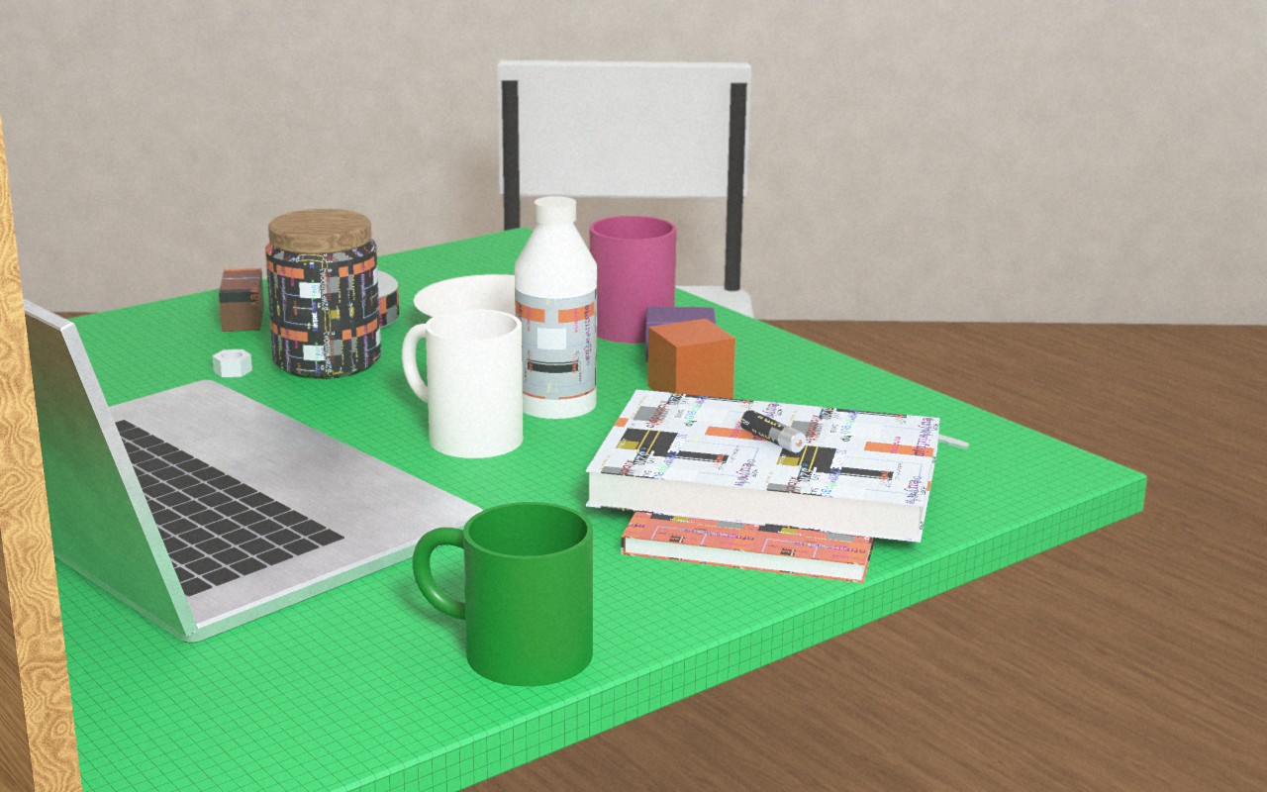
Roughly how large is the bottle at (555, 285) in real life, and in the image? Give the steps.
Actual size ≈ 16.4 cm
Edges: (555, 196), (555, 418)
Apparent size = 418 − 196 = 222 px
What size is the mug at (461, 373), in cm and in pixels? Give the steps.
Actual size ≈ 10.8 cm
Edges: (461, 310), (463, 457)
Apparent size = √((463 − 461)² + (457 − 310)²) = 147 px
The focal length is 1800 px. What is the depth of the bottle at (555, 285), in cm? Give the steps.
Distance = focal length × actual size ÷ apparent size = 1800 × 16.4 ÷ 222 = 133.0 cm
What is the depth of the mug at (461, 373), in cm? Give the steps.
Distance = focal length × actual size ÷ apparent size = 1800 × 10.8 ÷ 147 = 132.2 cm
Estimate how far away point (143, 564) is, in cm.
100.0
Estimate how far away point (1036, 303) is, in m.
4.357
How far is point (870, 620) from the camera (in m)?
1.108
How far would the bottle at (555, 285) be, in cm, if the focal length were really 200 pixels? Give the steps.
Distance = focal length × actual size ÷ apparent size = 200 × 16.4 ÷ 222 = 14.8 cm
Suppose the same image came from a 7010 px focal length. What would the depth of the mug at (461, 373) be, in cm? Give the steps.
Distance = focal length × actual size ÷ apparent size = 7010 × 10.8 ÷ 147 = 515.0 cm
